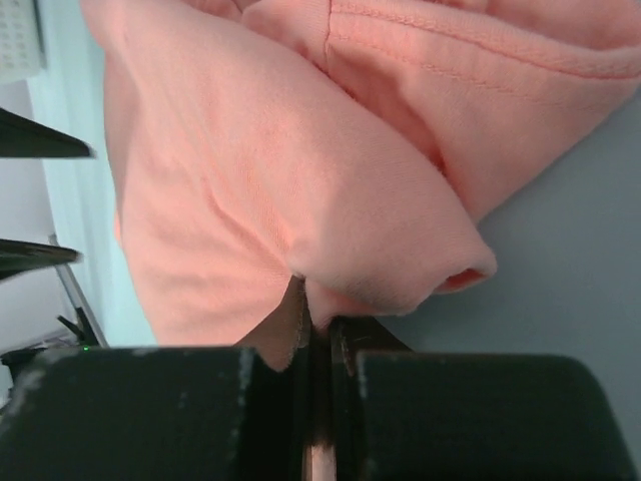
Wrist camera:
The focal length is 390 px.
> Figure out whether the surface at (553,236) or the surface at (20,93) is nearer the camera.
The surface at (553,236)
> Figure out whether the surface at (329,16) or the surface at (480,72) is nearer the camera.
The surface at (480,72)
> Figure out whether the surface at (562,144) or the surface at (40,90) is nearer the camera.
The surface at (562,144)
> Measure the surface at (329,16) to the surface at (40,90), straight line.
~548 mm
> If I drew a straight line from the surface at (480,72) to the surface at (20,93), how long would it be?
~766 mm
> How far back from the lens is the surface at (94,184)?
~424 mm
